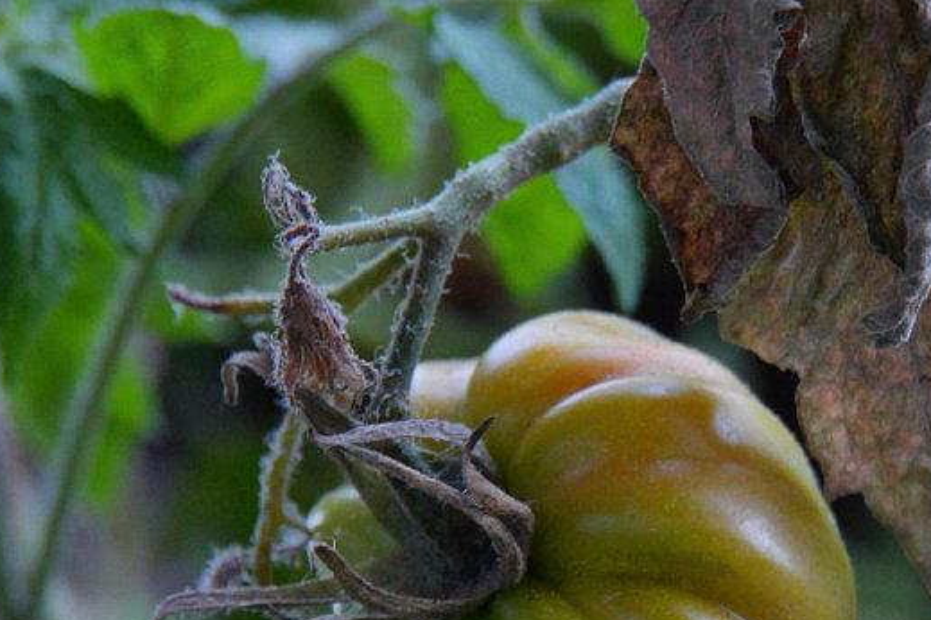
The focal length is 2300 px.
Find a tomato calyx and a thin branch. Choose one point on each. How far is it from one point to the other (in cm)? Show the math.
Tomato calyx: at (390, 585), depth ≈ 28.7 cm
Thin branch: at (456, 226), depth ≈ 26.6 cm
Offset across the image ≈ 4.3 cm
Depth offset = 28.7 − 26.6 = 2.1 cm
Distance = √(offset across the image² + depth offset²) = √(4.3² + 2.1²) = 4.8 cm
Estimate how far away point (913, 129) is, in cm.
24.1
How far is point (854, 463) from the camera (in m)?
0.269
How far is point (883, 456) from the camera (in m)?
0.268
